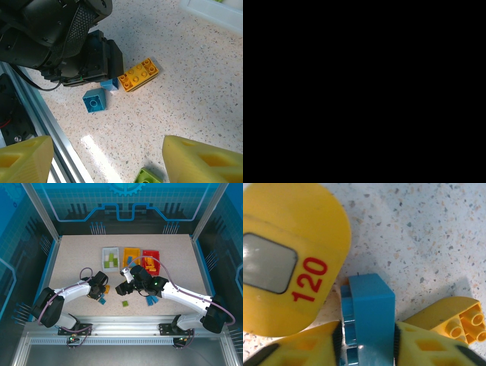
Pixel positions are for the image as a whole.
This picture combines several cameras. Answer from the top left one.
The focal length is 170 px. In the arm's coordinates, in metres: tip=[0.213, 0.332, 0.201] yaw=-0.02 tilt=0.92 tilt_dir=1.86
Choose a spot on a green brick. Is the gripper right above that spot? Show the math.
Green brick: at (145, 176)
Going straight down, the gripper lands at: (154, 149)
Error right in the picture: about -0.014 m
Error up in the picture: about -0.035 m
Picture right, in the arm's axes = (cos(yaw), sin(yaw)) = (cos(-0.02), sin(-0.02)) = (1.000, -0.020)
Picture up, in the arm's axes = (-sin(yaw), cos(yaw)) = (0.020, 1.000)
Move = error right * picture right + error up * picture up = -0.014 * (1.000, -0.020) + (-0.035) * (0.020, 1.000) = (-0.015, -0.035) m
Goal = tip + move = (0.213, 0.332) + (-0.015, -0.035) = (0.198, 0.297) m
Distance to move = sqrt((-0.015)^2 + (-0.035)^2) = 0.038 m
Lined up (within 0.02 m)? 0.038 >= 0.02, so no
